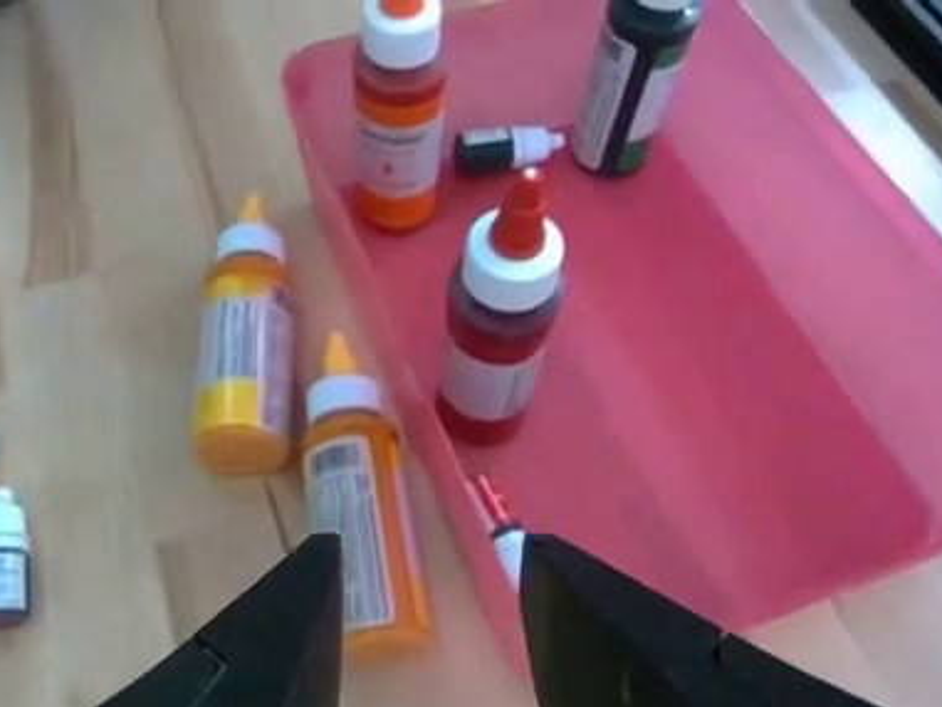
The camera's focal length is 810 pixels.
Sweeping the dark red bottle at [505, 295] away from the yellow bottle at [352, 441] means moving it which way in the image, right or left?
right
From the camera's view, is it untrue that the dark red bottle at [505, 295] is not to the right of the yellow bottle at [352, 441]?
yes
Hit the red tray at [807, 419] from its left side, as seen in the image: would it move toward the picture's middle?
no
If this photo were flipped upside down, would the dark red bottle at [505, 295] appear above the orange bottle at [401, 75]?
yes
